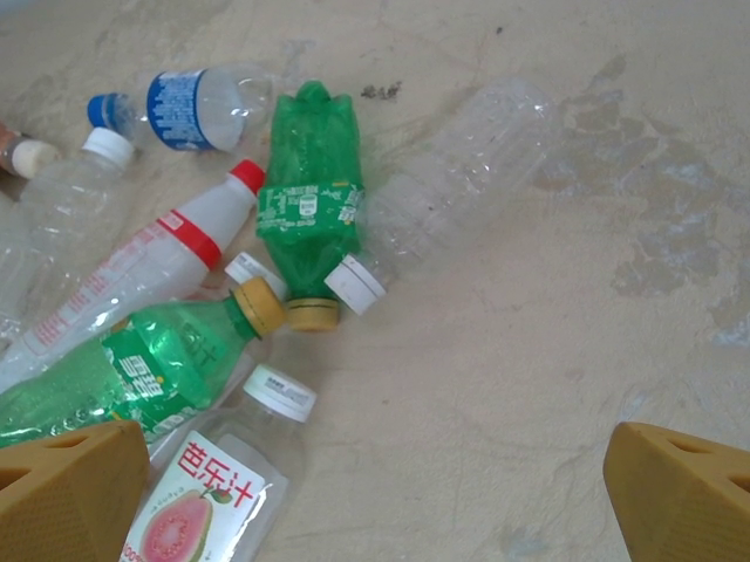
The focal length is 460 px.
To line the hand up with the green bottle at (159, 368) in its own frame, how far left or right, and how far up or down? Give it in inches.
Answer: Aligning the claw with the green bottle at (159, 368) in the tool frame takes 4.0 inches to the left and 2.4 inches down.
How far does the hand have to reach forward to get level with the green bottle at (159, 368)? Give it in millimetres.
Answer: 103 millimetres ahead.
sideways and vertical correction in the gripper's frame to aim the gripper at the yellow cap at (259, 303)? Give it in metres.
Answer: To line the gripper up with the yellow cap at (259, 303) in its own frame, it should move 0.060 metres to the left and 0.045 metres down.
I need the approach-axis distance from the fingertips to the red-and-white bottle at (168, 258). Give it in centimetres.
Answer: Looks like 19.3 centimetres.
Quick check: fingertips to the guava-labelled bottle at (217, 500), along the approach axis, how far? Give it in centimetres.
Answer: 8.6 centimetres or so.
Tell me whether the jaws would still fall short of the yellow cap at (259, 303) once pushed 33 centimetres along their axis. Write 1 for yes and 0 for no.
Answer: 0
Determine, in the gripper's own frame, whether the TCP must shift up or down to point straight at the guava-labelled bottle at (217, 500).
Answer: It's down in the gripper's frame.
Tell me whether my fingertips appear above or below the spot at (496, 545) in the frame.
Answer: The fingertips appear above the spot at (496, 545) in the frame.
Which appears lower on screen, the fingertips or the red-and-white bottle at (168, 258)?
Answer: The fingertips are lower in the camera image.
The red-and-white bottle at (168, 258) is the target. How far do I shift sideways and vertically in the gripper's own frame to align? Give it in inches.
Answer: Shift 5.2 inches to the left and 1.8 inches down.
